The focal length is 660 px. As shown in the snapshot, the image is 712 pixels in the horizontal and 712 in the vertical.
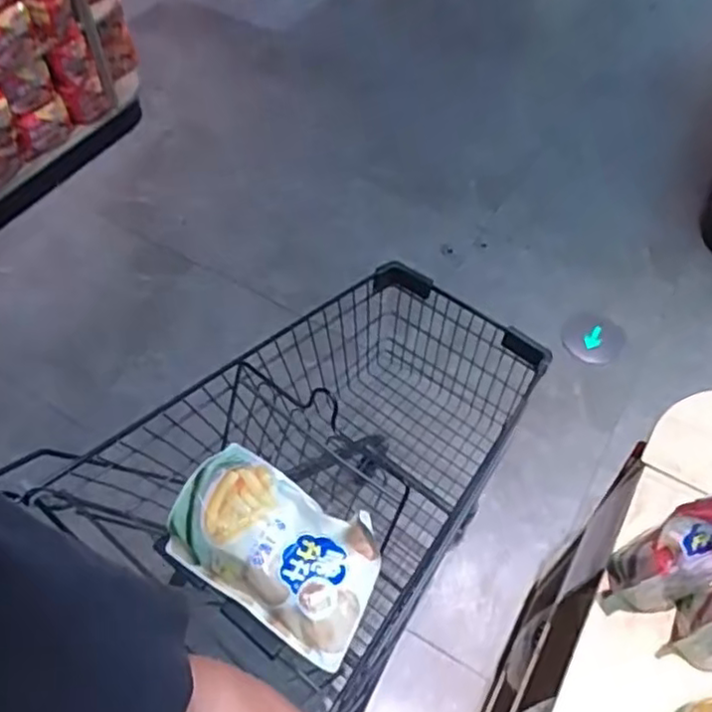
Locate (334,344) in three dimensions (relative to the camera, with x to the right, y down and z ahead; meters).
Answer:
(-0.036, -0.019, 1.129)

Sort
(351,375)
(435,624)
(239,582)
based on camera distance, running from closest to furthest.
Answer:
(239,582), (351,375), (435,624)

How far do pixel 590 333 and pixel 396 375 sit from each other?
0.92m

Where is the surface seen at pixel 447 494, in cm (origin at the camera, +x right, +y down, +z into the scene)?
(16.4, 24.7, 117.9)

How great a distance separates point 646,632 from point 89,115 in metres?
2.32

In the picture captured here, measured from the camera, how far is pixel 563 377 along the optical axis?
1907mm

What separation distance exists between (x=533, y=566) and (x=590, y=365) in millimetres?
674

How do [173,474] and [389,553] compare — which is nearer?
[173,474]

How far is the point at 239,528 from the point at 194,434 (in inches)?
7.30

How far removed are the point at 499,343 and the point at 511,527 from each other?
649 millimetres

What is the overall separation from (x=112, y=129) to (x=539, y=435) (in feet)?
5.71

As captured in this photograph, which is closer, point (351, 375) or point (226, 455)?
point (226, 455)

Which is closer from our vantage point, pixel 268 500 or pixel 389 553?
pixel 268 500

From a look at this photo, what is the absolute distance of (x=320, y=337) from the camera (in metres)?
1.07

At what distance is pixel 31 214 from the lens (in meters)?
2.27

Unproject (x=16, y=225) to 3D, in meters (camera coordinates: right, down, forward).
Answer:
(-1.156, -0.445, 2.258)

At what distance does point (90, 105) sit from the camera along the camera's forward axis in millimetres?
2326

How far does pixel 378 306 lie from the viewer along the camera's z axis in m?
1.15

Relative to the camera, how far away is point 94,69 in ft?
7.52

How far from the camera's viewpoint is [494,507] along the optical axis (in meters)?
1.58

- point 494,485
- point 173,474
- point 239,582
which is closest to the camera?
point 239,582

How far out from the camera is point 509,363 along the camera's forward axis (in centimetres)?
107.9

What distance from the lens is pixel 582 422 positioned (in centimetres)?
182.6
